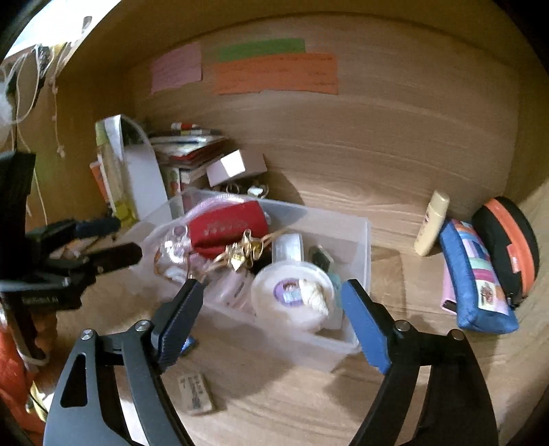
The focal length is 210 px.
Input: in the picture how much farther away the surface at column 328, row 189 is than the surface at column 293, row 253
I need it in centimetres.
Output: 13.7 cm
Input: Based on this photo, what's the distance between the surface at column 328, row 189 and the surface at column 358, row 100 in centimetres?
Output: 15.4 cm
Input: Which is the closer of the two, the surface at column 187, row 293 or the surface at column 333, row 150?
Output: the surface at column 187, row 293
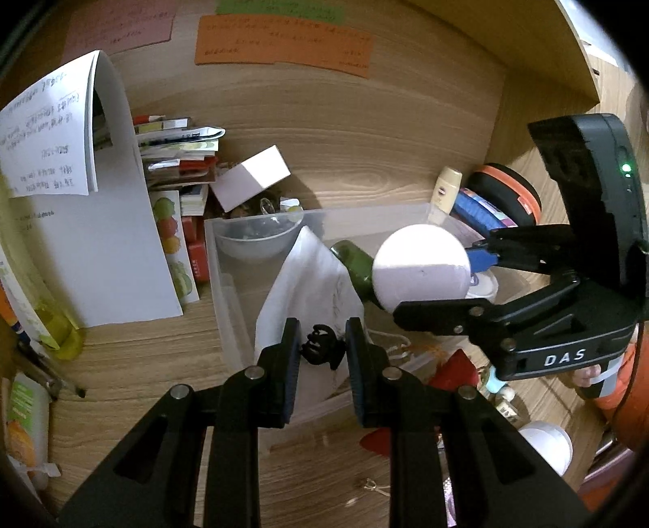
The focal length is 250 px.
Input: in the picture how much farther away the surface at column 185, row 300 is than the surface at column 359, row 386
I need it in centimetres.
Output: 13.1 cm
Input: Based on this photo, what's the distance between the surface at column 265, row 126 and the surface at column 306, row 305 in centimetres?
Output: 21.9 cm
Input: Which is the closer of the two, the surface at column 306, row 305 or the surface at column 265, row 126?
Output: the surface at column 306, row 305
